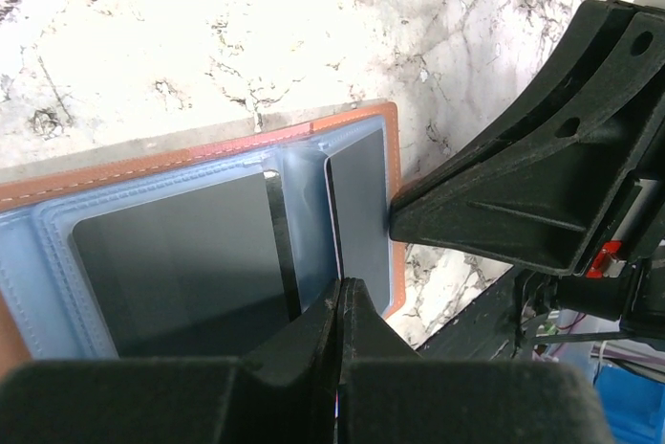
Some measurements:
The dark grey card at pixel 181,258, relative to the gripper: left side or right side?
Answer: Left.
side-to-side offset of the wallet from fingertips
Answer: Left: 5.1 centimetres.
